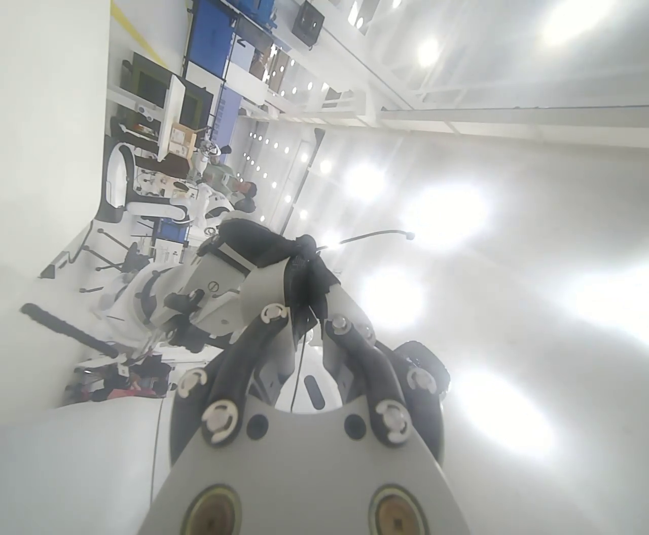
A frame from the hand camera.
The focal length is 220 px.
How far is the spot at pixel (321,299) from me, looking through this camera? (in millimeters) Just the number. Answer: 111
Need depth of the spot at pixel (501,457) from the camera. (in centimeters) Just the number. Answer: 276.4
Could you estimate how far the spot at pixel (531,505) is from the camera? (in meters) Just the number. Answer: 2.513
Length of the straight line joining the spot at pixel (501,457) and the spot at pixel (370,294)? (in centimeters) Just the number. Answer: 272.0
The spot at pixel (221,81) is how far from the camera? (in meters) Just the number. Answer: 4.991
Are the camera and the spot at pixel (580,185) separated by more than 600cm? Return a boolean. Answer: false
